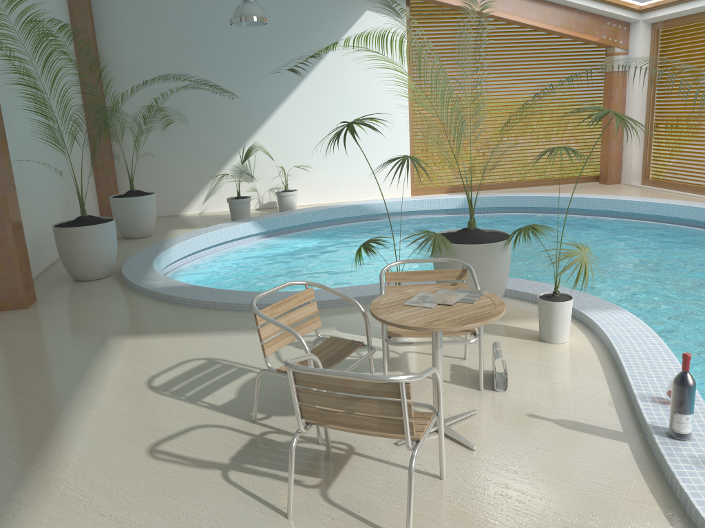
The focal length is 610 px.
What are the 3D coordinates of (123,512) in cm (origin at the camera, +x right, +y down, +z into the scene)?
(-104, 113, 278)

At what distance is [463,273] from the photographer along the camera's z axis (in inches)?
158

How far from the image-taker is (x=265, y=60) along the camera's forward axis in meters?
10.9

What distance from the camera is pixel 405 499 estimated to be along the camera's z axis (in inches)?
109

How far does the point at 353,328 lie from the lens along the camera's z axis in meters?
4.96

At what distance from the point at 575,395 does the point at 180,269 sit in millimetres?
5963

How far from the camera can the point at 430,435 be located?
130 inches

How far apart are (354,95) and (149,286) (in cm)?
640

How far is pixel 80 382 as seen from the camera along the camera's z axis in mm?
4205

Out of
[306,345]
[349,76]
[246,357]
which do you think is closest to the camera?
[306,345]

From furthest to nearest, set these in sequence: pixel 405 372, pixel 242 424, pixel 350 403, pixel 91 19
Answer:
1. pixel 91 19
2. pixel 405 372
3. pixel 242 424
4. pixel 350 403

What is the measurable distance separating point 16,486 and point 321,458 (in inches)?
59.5

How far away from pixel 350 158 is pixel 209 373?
25.8ft

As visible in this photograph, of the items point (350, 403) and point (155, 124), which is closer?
point (350, 403)

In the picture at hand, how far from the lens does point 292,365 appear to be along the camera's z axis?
2.50 metres

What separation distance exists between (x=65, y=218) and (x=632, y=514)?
26.6 ft

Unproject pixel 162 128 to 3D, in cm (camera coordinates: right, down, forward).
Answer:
(-337, -239, 1081)

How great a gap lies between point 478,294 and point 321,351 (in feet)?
3.21

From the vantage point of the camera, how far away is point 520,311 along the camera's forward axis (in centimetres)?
518

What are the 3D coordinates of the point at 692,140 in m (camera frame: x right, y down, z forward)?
(6.09, -2.21, 10.93)

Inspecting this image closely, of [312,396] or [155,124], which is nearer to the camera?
[312,396]

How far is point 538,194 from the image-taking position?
36.2 feet

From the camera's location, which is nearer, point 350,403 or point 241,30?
point 350,403
